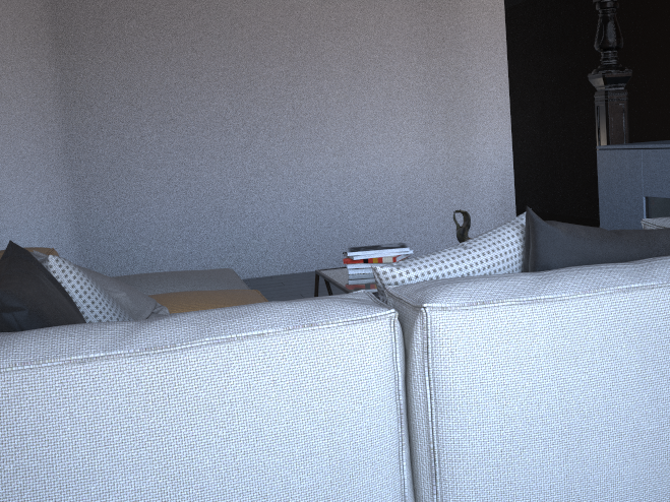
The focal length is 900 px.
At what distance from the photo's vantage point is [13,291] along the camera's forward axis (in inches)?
81.6

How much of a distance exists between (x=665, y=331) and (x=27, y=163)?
5.50m

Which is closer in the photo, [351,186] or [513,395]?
[513,395]

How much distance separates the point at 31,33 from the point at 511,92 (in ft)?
20.1

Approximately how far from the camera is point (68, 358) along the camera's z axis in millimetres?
1588

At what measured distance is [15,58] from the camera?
251 inches

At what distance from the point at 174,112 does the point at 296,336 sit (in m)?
5.22

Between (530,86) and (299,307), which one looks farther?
(530,86)

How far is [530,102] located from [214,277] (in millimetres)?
6881

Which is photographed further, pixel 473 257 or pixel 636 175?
pixel 636 175

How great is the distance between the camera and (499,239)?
2.12m

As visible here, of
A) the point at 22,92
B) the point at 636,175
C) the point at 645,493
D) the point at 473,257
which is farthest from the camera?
the point at 22,92

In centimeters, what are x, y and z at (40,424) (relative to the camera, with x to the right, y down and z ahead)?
(-49, 29, 156)

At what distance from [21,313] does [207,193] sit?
4706 mm

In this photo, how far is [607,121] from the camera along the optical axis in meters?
5.26

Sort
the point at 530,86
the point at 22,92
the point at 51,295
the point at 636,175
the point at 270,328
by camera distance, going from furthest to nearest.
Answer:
the point at 530,86
the point at 22,92
the point at 636,175
the point at 51,295
the point at 270,328

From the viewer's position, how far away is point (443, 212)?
281 inches

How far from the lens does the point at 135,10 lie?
256 inches

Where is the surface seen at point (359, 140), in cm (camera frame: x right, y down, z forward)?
(19, -85, 694)

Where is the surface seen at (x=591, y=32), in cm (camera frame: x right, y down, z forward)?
(253, -217, 874)

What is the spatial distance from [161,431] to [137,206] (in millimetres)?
5224

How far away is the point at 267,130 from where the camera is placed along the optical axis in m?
6.79

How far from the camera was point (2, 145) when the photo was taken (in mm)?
6423
